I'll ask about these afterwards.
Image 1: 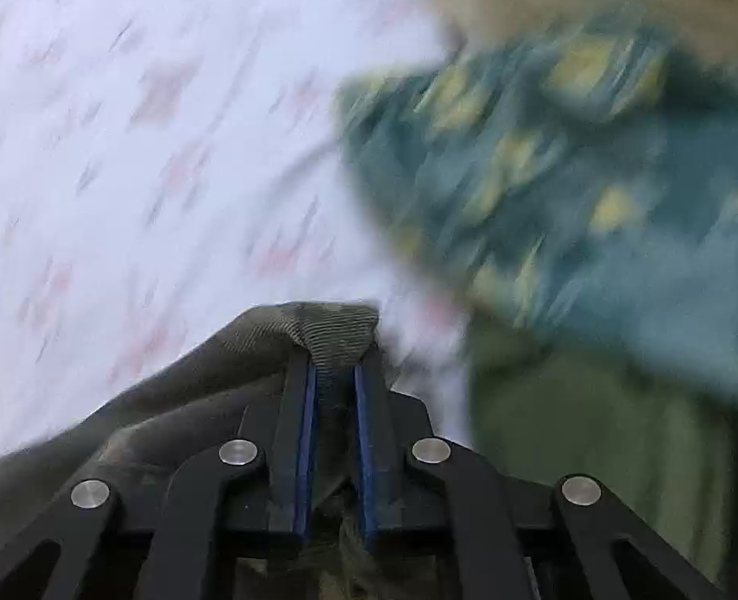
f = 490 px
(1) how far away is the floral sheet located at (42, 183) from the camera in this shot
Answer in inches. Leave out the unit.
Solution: 11.7
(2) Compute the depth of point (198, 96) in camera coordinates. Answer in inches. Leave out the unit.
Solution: 12.6
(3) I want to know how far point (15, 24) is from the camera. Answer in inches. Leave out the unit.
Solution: 15.6
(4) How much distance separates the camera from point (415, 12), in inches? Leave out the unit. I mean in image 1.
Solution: 13.7
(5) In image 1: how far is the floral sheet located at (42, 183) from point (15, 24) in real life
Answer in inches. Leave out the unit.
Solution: 12.4
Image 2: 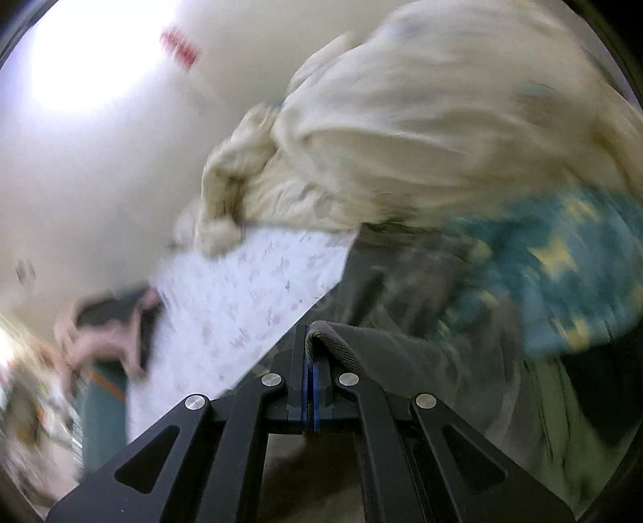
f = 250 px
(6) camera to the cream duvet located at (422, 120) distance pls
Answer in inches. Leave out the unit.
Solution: 9.4
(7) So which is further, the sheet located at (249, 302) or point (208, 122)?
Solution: point (208, 122)
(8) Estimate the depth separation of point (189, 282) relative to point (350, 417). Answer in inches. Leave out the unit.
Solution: 33.7
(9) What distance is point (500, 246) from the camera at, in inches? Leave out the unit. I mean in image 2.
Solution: 9.3
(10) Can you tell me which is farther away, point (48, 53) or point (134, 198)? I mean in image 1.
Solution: point (48, 53)
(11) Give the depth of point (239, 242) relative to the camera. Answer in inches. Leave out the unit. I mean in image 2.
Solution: 32.9
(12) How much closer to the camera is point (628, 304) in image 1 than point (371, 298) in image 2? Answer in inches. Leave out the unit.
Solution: 6.8
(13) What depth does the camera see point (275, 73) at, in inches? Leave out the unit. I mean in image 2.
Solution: 36.5
